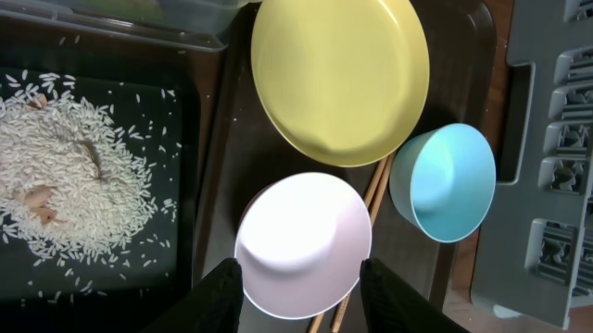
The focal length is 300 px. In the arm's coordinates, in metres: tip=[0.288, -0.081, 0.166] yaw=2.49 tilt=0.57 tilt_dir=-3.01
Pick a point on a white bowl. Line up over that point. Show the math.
White bowl: pixel (301, 245)
Where the gripper would land: (213, 193)
Error right in the picture ≈ 0.080 m
Error up in the picture ≈ -0.054 m
Picture right, in the arm's axes = (cos(yaw), sin(yaw)) = (cos(2.49), sin(2.49)) = (-0.795, 0.606)
Picture up, in the arm's axes = (-sin(yaw), cos(yaw)) = (-0.606, -0.795)
Move = error right × picture right + error up × picture up = 0.080 × (-0.795, 0.606) + (-0.054) × (-0.606, -0.795) = (-0.031, 0.091) m
Target = tip + move = (0.288, -0.081) + (-0.031, 0.091) = (0.257, 0.010) m
Distance to move = √((-0.031)² + 0.091²) = 0.096 m
Lined up before the move (within 0.02 m)? 0.096 ≥ 0.02, so no
